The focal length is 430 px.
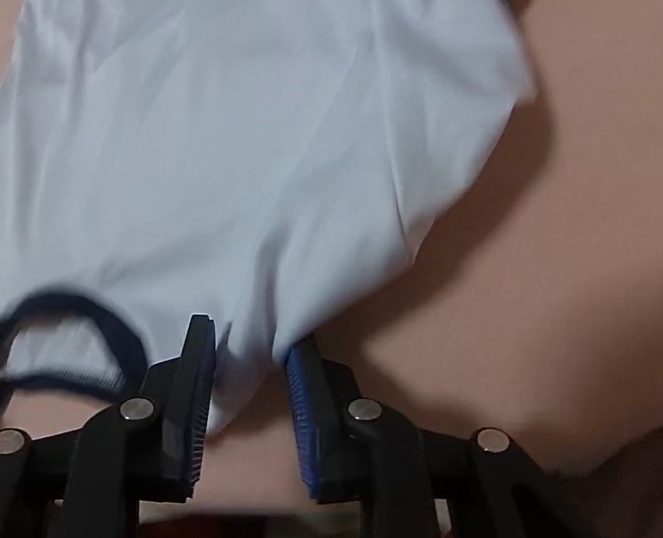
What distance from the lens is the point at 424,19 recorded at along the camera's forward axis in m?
0.115

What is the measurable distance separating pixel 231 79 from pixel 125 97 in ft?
0.234

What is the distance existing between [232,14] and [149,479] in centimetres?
18.8

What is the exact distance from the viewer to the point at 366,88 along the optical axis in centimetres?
12.4

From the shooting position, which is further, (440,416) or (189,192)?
(189,192)

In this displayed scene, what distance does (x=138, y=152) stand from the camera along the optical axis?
173 mm

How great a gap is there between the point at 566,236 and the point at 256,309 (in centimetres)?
8.9

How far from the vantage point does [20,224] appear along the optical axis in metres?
0.200

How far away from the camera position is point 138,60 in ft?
0.616

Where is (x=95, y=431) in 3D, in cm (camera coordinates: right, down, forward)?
(-4.2, 3.2, 6.7)

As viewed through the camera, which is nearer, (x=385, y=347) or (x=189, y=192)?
(x=385, y=347)

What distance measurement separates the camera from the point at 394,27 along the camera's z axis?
0.389 ft

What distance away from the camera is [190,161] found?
156 millimetres

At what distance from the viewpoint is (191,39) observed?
6.86 inches

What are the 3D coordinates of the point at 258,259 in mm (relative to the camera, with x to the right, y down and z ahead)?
(-21, -3, 119)

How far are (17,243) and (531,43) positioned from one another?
27.2 centimetres

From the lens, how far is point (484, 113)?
10.7 cm

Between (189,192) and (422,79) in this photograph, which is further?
(189,192)

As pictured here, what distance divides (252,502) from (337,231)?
89mm

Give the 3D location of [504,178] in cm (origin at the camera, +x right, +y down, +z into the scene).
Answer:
(5.2, -2.5, 11.6)
